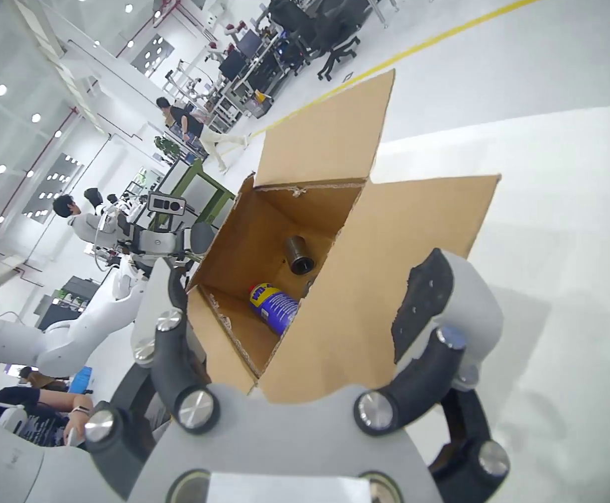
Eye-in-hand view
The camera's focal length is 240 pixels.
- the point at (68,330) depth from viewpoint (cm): 47.4
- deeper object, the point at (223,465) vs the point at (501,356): point at (501,356)
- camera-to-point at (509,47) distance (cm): 116.7
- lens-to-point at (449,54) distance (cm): 151.1
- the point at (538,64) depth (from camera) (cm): 100.5
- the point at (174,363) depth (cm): 6.8
